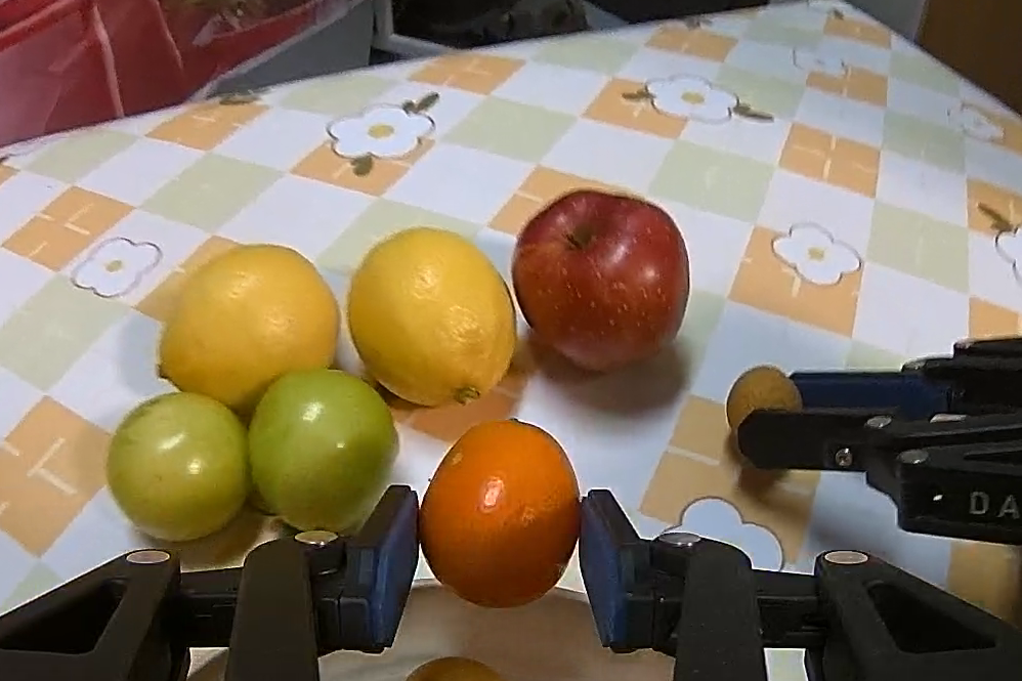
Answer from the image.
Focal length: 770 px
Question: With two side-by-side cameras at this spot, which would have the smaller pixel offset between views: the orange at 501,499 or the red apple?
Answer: the red apple

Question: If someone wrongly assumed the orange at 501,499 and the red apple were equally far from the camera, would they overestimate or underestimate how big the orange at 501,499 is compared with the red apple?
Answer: overestimate

